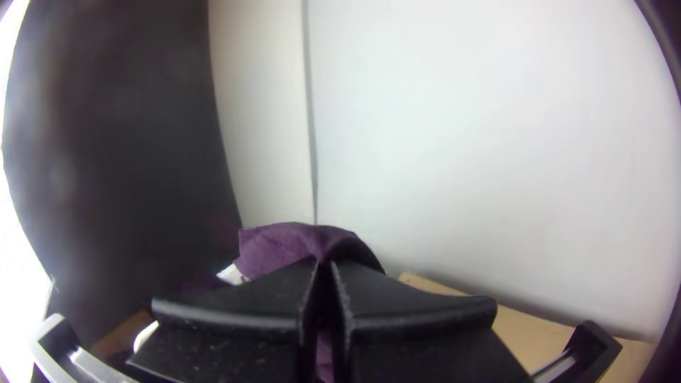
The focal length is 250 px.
The spot at (175, 246) lies at roughly 0.980 meters from the camera.
Seen from the camera, the spot at (310, 44) lies at a depth of 0.614 meters.
The estimated depth of the spot at (222, 26) from the camera is 0.786 meters.
Looking through the camera, the spot at (399, 164) is about 0.611 meters away.
Between the spot at (222, 26) and the spot at (484, 75), the distance is 0.978 meters.
